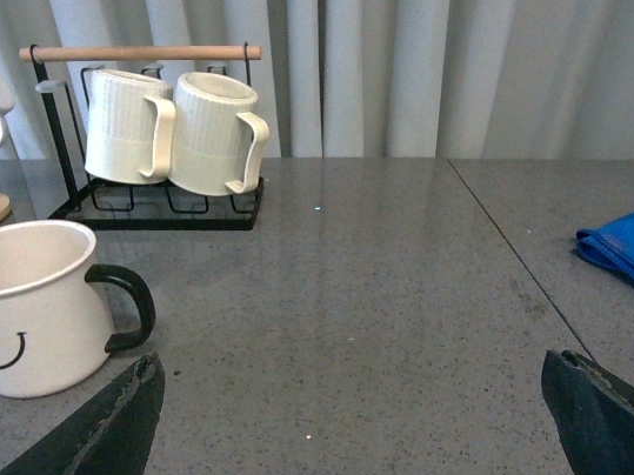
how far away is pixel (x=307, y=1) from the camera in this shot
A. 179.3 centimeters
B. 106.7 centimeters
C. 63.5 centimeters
C. 63.5 centimeters
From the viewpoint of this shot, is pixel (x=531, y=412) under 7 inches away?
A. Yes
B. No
B. No
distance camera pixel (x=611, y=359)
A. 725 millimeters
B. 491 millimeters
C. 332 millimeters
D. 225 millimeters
C. 332 millimeters
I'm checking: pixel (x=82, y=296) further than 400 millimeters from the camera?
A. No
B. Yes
A. No
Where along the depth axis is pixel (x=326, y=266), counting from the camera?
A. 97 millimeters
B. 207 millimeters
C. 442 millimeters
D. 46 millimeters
C. 442 millimeters
